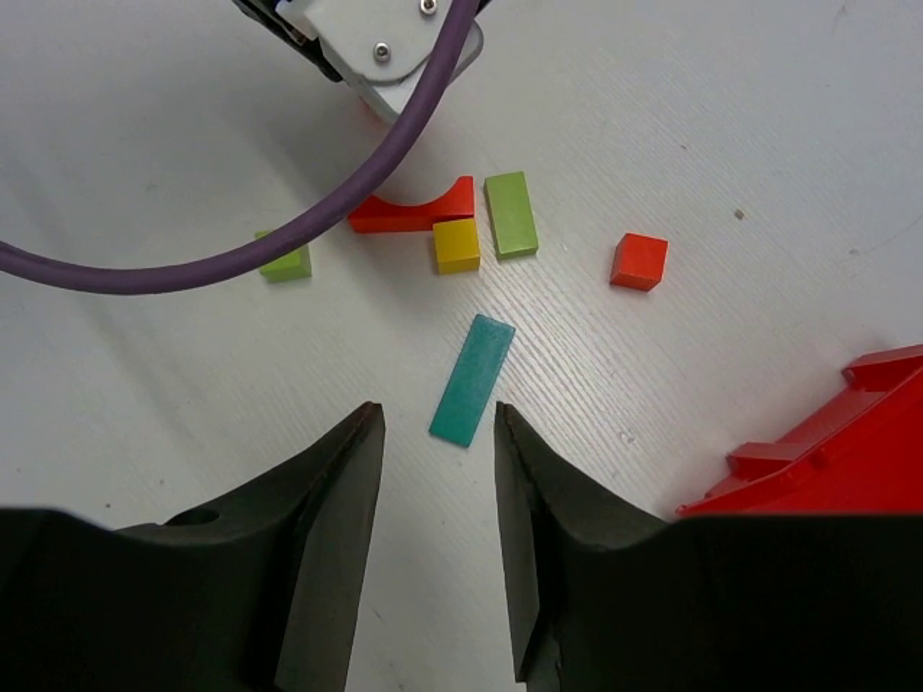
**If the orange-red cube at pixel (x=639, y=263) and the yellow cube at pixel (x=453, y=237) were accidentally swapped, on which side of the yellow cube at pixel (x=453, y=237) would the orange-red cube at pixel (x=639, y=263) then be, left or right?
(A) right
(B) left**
B

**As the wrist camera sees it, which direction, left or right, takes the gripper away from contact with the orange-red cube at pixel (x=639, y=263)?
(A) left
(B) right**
A

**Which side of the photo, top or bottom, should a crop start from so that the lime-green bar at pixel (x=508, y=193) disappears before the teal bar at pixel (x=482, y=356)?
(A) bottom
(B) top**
B

